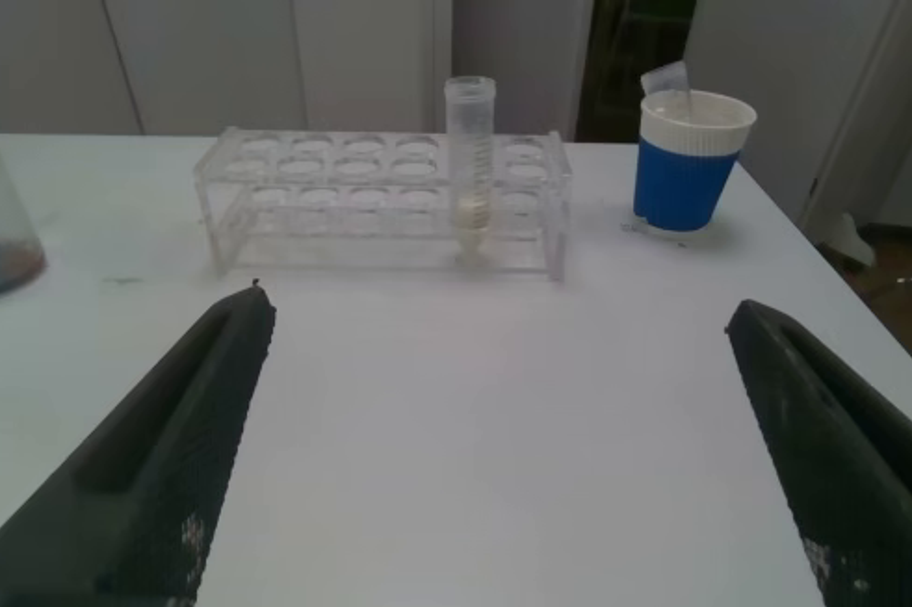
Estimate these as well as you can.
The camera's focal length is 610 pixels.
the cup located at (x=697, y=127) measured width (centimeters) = 6
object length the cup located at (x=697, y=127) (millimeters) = 101
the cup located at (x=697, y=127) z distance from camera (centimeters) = 40
